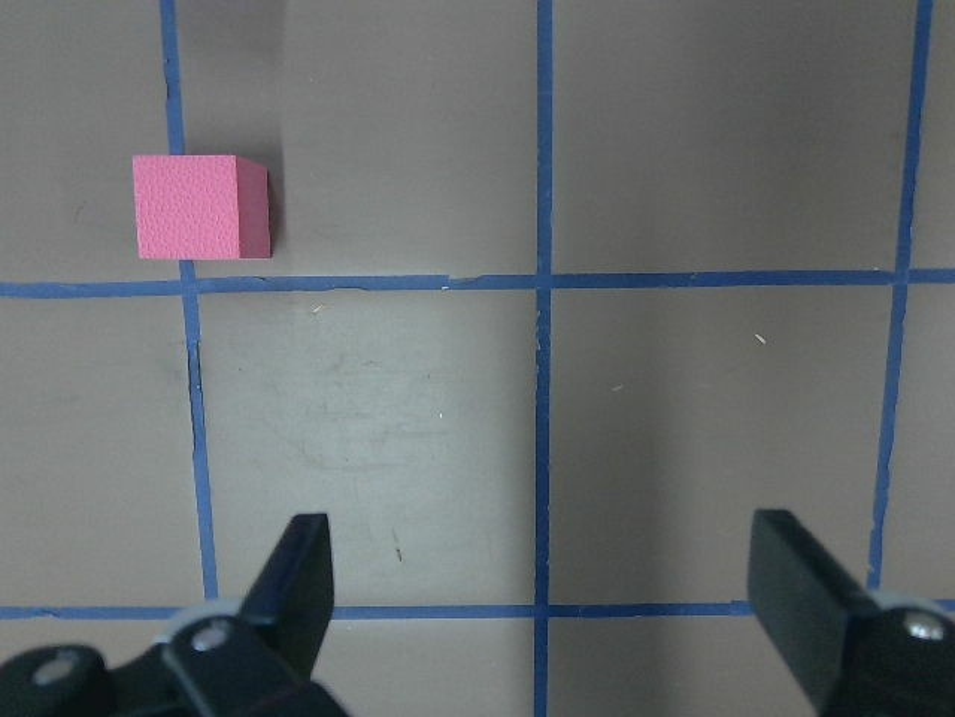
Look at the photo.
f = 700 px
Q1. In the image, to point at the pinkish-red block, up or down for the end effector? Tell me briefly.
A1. The answer is up.

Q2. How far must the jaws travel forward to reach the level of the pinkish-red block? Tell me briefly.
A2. 26.3 cm more.

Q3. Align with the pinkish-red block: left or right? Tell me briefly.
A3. left

